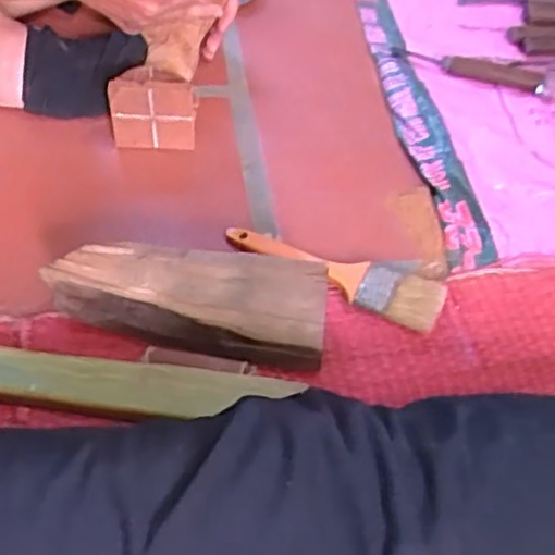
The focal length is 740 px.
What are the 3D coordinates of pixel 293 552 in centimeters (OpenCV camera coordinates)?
(0.7, 13.1, 35.7)

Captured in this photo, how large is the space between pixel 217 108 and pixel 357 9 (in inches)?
8.09

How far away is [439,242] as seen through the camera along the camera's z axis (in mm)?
615

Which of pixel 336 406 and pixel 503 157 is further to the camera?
pixel 503 157

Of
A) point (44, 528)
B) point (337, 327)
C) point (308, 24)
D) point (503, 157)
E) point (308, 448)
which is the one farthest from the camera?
point (308, 24)

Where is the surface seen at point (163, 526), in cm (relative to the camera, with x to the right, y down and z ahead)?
(-5.3, 11.5, 34.4)

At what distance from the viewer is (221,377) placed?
1.658 ft

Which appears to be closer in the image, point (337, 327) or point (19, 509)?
point (19, 509)

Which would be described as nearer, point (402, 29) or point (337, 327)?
point (337, 327)

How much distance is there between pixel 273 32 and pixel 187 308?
1.271ft

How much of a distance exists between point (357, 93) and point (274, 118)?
0.088 metres

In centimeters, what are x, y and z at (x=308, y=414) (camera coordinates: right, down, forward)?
(1.6, 7.0, 38.0)

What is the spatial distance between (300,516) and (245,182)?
0.379 metres

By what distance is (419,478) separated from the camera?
0.390m

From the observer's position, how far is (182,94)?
2.059 feet

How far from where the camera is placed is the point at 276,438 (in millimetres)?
372

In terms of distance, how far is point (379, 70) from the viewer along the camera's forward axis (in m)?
0.750

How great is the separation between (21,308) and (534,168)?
0.453 m

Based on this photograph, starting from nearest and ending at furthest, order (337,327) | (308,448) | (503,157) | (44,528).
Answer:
(44,528)
(308,448)
(337,327)
(503,157)

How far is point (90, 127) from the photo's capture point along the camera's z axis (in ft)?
2.241

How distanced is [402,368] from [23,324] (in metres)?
0.280

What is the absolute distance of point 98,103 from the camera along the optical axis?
0.680 metres

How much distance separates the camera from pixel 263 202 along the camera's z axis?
0.660 metres
